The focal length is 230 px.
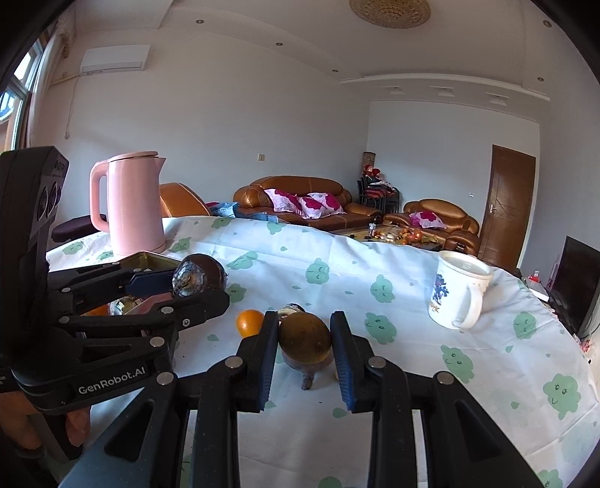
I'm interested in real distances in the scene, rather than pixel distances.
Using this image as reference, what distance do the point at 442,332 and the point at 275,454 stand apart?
0.889 feet

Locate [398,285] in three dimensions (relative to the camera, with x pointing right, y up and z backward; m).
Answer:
(0.170, -0.047, -0.385)

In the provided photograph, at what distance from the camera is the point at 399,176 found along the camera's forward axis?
3927 millimetres

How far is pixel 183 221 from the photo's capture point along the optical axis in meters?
0.526

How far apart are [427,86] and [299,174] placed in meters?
2.726

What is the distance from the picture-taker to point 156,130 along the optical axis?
1815 mm

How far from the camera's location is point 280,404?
0.558ft

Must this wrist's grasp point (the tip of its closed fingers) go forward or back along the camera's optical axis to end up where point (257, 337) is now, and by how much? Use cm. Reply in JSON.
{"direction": "back", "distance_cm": 3.4}

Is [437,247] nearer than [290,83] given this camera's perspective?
Yes

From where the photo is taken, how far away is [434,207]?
10.621ft

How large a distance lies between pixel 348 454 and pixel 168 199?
1.561 metres

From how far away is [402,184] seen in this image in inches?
154.37

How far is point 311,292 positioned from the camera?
36.2cm

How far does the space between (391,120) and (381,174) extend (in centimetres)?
118.8

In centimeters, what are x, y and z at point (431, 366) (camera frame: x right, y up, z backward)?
(14.8, -12.3, -21.3)

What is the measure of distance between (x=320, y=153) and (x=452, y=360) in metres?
3.779

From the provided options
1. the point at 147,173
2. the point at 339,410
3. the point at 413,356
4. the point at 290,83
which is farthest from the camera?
the point at 290,83

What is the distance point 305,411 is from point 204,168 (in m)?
2.755

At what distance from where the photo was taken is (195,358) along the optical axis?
0.669 ft

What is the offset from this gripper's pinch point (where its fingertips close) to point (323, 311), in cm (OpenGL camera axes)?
(2.8, -3.7, -18.5)

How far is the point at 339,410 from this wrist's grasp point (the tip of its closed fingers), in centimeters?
10.7

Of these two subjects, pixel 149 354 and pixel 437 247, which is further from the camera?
pixel 437 247

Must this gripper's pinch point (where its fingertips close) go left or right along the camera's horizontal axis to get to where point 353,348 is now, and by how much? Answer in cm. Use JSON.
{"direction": "right", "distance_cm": 1.9}

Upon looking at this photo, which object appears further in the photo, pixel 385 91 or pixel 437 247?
pixel 385 91

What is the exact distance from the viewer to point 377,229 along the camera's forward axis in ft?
6.971

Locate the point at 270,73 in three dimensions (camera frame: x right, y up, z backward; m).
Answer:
(-0.445, 2.587, -2.420)

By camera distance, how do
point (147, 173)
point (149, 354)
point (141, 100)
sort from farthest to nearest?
point (141, 100)
point (147, 173)
point (149, 354)
